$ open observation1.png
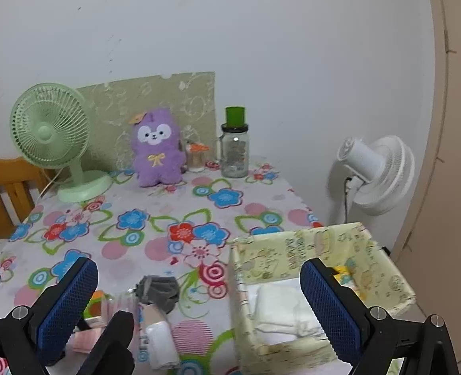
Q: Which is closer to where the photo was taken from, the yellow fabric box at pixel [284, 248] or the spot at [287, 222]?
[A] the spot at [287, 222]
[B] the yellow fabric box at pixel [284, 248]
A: [B] the yellow fabric box at pixel [284, 248]
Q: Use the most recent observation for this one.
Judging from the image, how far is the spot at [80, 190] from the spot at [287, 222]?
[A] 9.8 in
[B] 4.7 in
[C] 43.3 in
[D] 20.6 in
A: [D] 20.6 in
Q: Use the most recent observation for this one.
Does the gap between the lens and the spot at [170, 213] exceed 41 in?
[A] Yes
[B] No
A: [B] No
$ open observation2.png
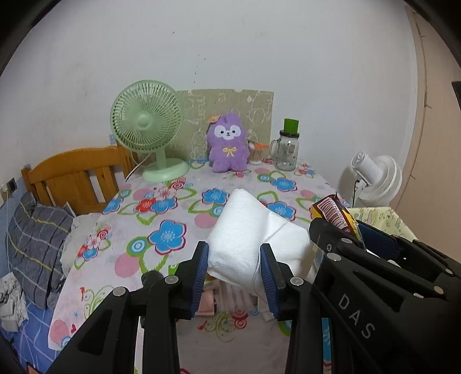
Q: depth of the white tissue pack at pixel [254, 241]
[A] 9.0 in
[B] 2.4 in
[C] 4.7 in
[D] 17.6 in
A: [C] 4.7 in
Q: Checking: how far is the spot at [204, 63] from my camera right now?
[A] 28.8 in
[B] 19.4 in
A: [B] 19.4 in
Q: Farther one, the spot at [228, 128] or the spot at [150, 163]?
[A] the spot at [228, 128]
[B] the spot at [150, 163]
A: [B] the spot at [150, 163]
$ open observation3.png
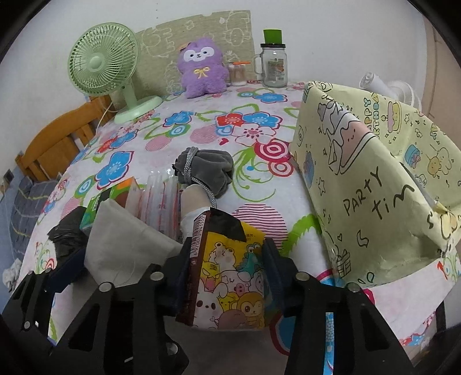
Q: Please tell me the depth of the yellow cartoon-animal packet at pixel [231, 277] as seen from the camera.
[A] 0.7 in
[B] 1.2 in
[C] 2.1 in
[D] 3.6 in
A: [D] 3.6 in
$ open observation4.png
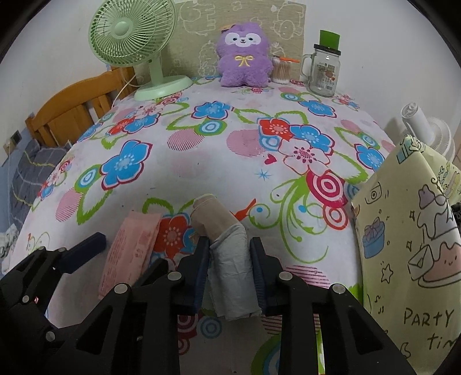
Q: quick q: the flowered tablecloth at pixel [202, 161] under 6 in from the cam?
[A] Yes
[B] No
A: [B] No
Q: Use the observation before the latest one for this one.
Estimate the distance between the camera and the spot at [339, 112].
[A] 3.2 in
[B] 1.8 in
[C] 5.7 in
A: [A] 3.2 in
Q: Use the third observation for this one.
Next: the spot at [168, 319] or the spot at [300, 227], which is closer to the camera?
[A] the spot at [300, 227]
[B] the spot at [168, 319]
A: [B] the spot at [168, 319]
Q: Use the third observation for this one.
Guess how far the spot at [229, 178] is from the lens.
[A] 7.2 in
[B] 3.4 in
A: [A] 7.2 in
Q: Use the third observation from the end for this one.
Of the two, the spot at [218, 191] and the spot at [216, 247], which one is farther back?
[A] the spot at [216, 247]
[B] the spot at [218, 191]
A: [B] the spot at [218, 191]
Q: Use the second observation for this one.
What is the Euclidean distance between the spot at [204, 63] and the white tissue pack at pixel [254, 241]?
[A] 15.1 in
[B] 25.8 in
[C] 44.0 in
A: [B] 25.8 in
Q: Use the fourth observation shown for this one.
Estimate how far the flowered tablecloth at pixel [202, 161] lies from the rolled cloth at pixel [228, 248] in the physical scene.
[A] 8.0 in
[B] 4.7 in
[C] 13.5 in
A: [B] 4.7 in
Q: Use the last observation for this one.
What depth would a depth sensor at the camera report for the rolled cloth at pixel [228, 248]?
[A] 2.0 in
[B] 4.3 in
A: [B] 4.3 in
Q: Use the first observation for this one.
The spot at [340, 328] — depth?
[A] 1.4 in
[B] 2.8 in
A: [B] 2.8 in
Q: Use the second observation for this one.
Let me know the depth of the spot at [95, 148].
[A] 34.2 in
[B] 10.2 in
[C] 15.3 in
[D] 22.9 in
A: [D] 22.9 in
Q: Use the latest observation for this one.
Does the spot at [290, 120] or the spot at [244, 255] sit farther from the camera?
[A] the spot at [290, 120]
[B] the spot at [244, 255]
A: [A] the spot at [290, 120]
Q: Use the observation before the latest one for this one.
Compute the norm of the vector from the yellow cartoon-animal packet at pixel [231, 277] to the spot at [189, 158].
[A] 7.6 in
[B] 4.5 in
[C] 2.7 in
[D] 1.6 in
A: [B] 4.5 in
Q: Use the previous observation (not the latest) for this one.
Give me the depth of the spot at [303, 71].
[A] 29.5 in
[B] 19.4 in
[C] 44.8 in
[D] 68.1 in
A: [B] 19.4 in
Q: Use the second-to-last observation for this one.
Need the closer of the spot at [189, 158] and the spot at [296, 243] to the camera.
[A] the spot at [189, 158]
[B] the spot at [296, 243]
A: [B] the spot at [296, 243]
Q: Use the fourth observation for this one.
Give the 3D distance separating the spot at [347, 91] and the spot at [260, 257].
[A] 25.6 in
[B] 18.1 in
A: [A] 25.6 in
